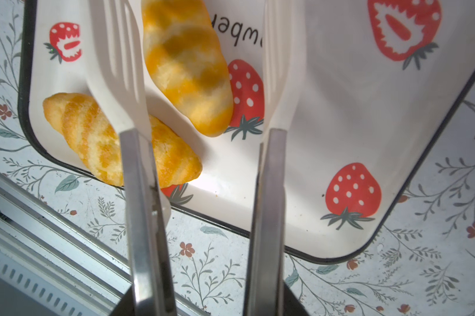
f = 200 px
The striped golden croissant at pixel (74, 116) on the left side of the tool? yes
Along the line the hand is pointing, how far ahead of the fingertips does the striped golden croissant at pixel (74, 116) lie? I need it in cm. 9.3 cm
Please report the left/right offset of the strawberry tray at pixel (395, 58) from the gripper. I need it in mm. 154 mm right
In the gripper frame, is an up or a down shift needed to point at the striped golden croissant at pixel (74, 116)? up
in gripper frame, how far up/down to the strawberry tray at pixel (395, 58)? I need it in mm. 84 mm up
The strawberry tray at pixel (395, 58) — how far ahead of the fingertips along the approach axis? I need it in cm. 11.5 cm
